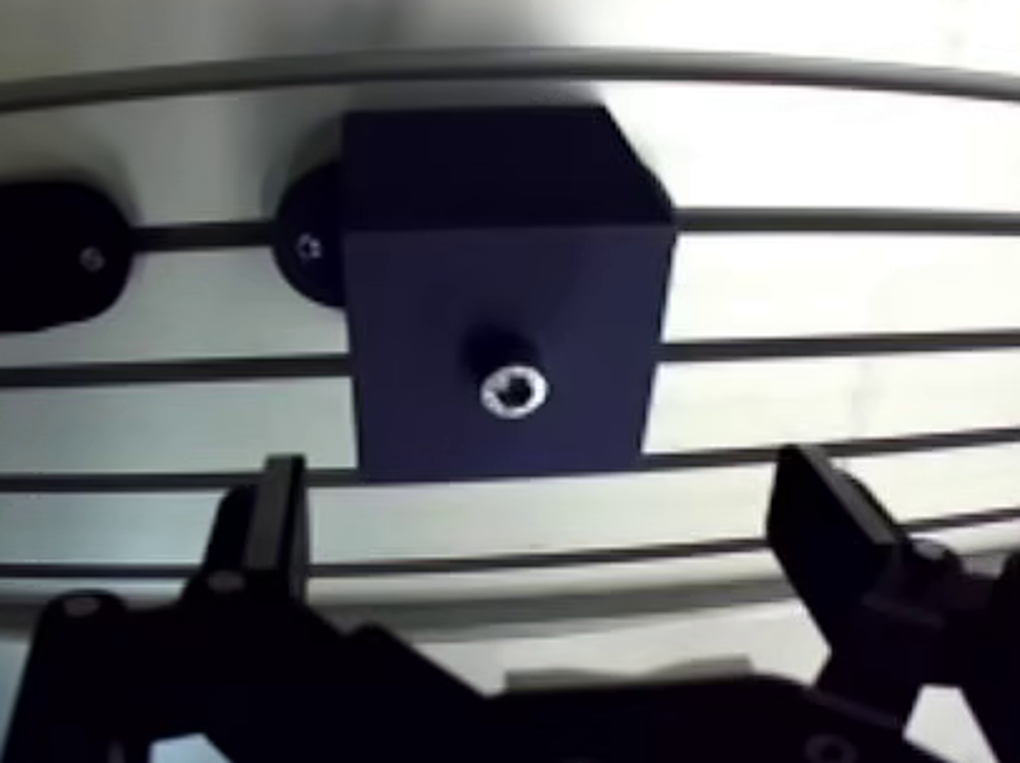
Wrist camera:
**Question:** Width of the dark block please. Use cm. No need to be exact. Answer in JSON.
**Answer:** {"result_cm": 7}

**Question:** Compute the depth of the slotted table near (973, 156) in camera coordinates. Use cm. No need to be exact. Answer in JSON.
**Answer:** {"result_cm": 27}

